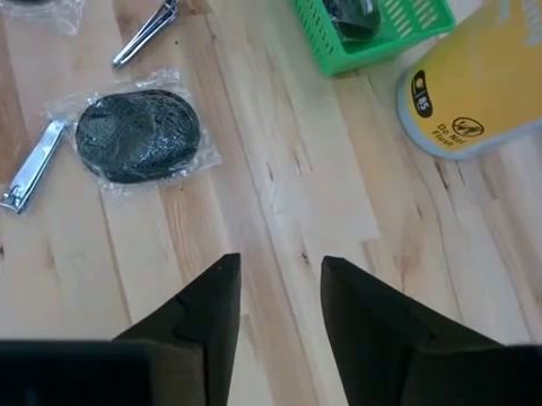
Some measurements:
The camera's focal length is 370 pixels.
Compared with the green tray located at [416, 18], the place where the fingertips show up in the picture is lower.
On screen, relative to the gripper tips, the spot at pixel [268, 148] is higher.
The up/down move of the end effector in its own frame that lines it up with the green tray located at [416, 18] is 98 millimeters up.
